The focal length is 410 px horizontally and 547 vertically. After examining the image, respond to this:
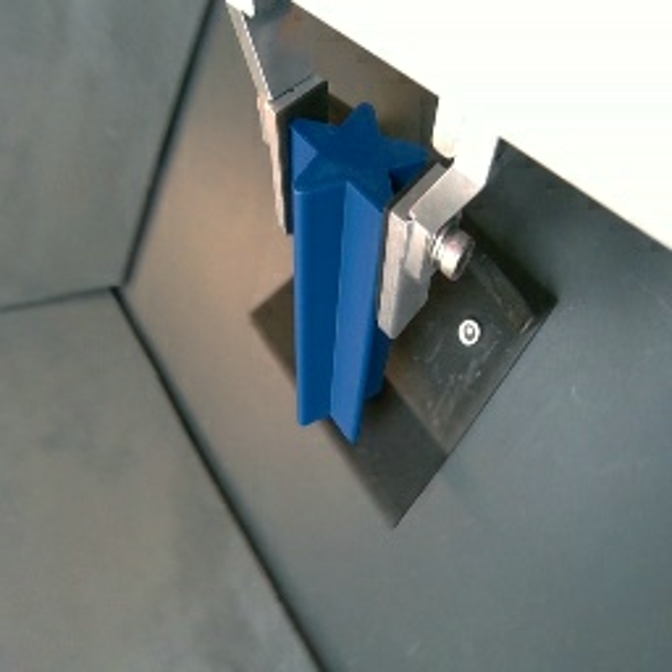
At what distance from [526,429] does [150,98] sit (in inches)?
12.04

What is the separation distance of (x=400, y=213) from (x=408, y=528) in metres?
0.169

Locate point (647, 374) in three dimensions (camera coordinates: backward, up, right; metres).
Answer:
(-0.169, -0.012, 0.133)

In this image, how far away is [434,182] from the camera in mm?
110

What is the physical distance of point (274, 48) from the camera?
0.417 feet

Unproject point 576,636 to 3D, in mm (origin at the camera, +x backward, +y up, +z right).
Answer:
(-191, -106, 117)

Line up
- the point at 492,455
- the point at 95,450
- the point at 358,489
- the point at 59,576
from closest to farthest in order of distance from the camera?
the point at 492,455, the point at 358,489, the point at 59,576, the point at 95,450

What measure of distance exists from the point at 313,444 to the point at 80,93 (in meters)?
0.261

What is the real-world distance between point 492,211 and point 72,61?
0.989 feet

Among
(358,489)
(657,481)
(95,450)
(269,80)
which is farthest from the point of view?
(95,450)

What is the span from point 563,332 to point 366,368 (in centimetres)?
9.8

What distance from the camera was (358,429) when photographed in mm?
179

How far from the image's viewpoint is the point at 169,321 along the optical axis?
344 millimetres

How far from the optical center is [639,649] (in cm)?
17.8

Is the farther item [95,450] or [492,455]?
[95,450]

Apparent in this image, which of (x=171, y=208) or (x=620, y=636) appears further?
(x=171, y=208)

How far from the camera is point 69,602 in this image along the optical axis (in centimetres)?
28.7

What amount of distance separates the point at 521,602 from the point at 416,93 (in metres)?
0.203

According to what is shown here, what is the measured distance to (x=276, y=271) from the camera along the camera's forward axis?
0.275 meters

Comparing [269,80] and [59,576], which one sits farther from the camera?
[59,576]

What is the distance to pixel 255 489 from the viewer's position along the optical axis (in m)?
0.302

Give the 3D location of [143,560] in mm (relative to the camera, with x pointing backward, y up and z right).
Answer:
(-295, -123, -135)

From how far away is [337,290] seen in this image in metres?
0.146
